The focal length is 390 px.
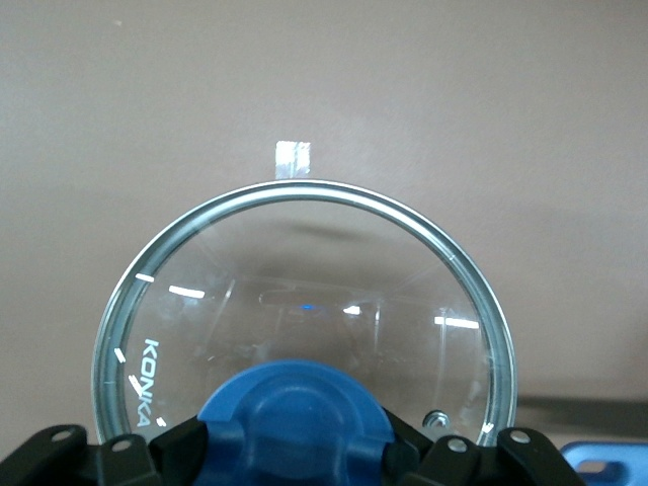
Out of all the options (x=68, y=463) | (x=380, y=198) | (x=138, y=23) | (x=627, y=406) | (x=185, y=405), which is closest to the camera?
(x=68, y=463)

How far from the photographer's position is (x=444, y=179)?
0.937 feet

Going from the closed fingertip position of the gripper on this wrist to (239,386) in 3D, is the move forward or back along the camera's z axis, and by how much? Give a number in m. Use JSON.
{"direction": "back", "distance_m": 0.035}

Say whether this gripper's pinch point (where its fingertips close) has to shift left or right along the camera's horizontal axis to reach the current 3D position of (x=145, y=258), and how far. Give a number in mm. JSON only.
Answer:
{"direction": "left", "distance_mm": 70}

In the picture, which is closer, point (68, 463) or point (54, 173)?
point (68, 463)

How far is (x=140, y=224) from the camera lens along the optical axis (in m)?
0.29

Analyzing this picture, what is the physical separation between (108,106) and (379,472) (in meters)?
0.30

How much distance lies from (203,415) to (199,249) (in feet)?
0.49

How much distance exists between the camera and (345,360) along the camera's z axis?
0.29m

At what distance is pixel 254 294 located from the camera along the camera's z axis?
28.4cm

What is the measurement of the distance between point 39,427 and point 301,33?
0.36m

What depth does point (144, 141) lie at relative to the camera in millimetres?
284

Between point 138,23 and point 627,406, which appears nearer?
point 138,23

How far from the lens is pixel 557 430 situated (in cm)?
30.0

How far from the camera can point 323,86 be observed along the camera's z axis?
0.921ft

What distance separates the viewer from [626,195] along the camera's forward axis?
0.29 metres

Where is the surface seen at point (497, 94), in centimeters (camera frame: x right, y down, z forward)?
(12.3, -11.0, 28.0)

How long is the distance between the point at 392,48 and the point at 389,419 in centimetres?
25.3

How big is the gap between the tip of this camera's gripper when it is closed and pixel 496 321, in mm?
100

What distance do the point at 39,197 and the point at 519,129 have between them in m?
0.36

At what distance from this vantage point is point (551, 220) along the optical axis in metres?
0.29

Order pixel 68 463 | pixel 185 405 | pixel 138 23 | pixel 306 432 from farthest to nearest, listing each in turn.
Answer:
pixel 138 23 → pixel 185 405 → pixel 306 432 → pixel 68 463

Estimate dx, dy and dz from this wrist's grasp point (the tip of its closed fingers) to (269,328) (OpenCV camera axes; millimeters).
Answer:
(-31, -3, 122)

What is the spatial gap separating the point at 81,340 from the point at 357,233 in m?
0.23

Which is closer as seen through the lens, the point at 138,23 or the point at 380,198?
the point at 380,198

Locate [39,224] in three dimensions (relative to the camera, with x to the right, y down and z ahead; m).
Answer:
(-0.214, -0.017, 0.290)

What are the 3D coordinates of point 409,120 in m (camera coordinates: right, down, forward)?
(0.059, -0.091, 0.282)
